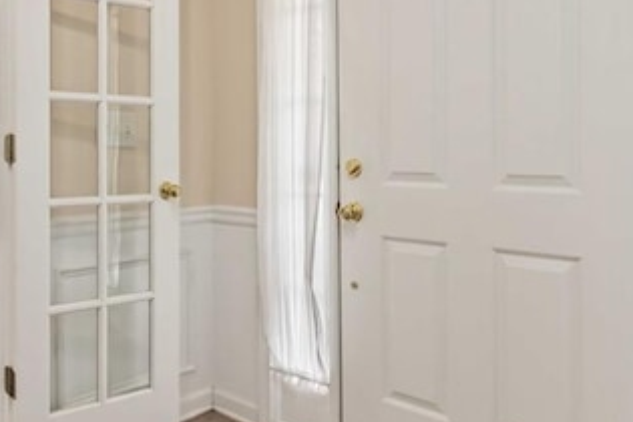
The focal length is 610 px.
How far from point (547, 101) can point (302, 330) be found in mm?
1184

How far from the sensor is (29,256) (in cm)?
191

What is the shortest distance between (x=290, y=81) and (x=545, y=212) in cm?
103

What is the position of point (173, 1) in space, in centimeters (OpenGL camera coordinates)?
(-56, 82, -231)

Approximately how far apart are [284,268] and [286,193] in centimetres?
29

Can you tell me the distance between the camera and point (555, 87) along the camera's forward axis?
1845mm

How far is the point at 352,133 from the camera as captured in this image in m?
2.22

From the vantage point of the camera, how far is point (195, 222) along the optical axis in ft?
8.56

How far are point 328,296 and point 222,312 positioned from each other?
1.97 feet

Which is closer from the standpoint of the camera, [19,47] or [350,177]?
[19,47]

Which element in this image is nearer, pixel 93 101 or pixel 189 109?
pixel 93 101

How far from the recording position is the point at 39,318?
1.95m

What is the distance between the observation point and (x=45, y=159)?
194 cm

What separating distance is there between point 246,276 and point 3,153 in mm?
1113

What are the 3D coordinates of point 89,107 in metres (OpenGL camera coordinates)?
(-0.82, 0.38, -2.11)

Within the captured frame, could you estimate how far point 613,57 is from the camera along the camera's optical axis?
5.75 ft

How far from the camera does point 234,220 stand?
261 centimetres

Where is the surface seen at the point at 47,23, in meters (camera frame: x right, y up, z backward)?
(-0.90, 0.63, -1.92)

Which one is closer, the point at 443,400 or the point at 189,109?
the point at 443,400

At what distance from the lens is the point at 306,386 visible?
2.44 metres

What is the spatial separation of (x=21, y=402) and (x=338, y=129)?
145 centimetres
